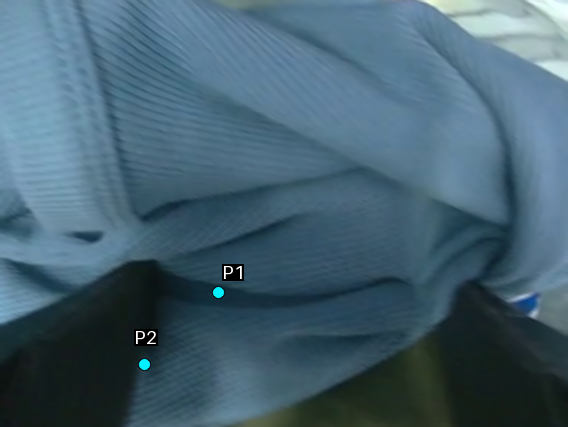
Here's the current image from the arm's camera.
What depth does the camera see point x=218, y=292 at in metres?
Roughly 0.131 m.
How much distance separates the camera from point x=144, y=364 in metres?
Roughly 0.138 m.
